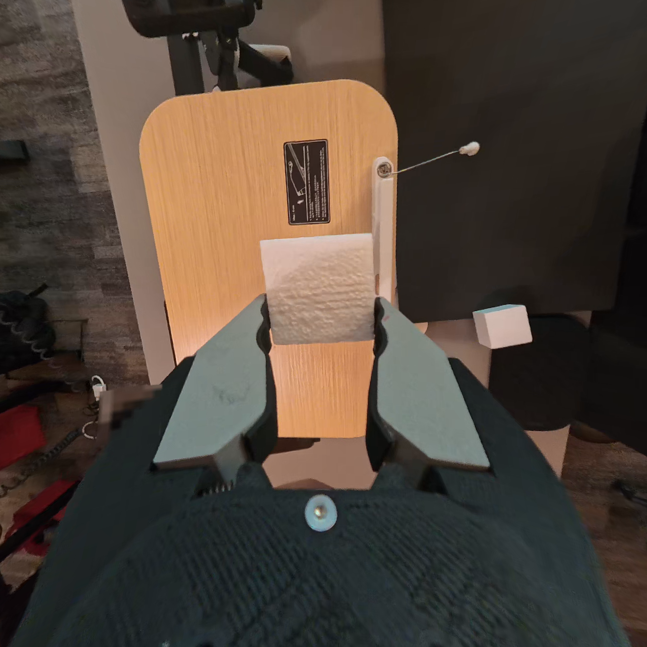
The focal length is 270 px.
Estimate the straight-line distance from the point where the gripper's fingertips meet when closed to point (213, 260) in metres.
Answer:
0.170

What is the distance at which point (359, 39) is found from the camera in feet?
1.188

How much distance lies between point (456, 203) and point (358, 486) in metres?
0.523

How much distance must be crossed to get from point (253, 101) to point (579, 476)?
1.854 m

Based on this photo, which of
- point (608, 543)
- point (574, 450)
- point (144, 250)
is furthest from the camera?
point (608, 543)

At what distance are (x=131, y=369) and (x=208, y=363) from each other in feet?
5.849

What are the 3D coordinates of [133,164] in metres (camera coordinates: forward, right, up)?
(0.450, -0.315, 0.264)

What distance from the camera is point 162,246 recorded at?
273 mm

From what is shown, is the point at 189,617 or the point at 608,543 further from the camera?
the point at 608,543

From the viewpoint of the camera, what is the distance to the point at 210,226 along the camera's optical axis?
0.265 metres

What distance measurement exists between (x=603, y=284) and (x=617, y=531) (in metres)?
1.732

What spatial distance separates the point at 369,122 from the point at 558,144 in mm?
283

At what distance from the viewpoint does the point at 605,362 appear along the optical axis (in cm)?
39.0

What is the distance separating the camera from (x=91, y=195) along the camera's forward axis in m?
1.306

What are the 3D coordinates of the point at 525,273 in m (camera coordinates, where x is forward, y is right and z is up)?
(0.386, 0.286, 0.071)

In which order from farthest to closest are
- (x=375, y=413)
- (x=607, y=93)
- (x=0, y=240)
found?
(x=0, y=240) → (x=607, y=93) → (x=375, y=413)

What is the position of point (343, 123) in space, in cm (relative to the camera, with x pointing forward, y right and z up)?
(23.5, 1.7, 17.3)

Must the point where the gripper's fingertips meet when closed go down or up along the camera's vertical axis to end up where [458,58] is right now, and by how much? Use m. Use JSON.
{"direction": "up", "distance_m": 0.318}

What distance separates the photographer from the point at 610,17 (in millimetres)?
302

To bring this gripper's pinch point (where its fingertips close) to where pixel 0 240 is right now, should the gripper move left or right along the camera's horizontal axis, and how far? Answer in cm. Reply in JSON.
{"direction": "left", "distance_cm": 171.6}

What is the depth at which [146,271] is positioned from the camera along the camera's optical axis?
49.4 centimetres

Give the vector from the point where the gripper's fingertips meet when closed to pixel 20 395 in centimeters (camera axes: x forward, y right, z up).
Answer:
(131.3, -163.4, -40.3)

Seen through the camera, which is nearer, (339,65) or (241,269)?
(241,269)

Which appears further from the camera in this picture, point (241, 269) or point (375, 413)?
point (241, 269)

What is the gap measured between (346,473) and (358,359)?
353mm

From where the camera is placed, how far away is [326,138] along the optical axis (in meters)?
0.239

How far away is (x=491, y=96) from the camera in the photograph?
34.3 cm
